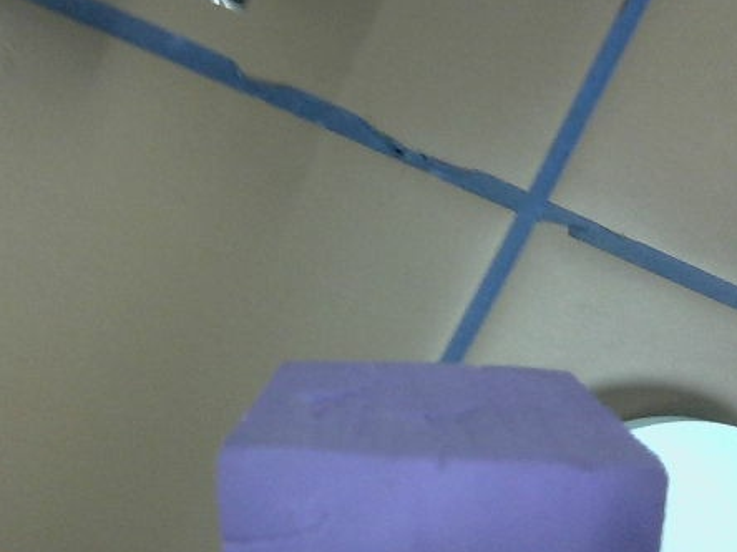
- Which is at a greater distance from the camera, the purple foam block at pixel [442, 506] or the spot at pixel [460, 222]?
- the spot at pixel [460, 222]
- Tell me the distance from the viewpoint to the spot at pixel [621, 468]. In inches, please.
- about 4 inches
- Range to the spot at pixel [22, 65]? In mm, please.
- about 278 millimetres
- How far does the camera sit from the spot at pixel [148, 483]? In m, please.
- about 0.34 metres
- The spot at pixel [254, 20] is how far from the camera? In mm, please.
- about 286 millimetres
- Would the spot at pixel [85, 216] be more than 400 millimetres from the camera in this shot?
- no
